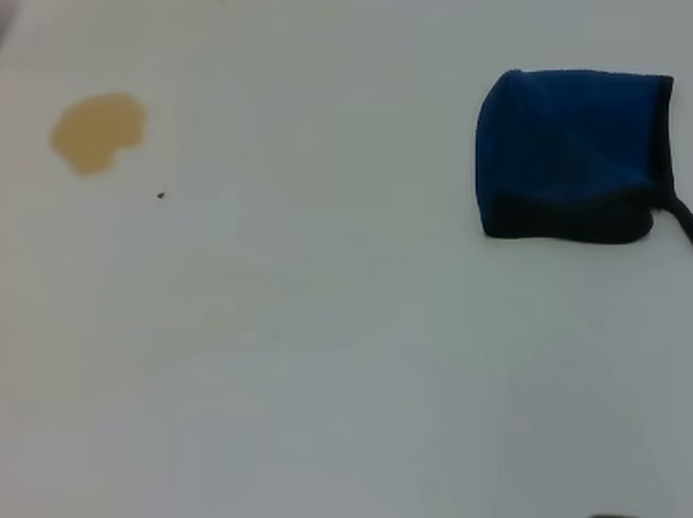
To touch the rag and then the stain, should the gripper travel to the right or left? Left.
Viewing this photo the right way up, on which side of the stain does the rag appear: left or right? Right.
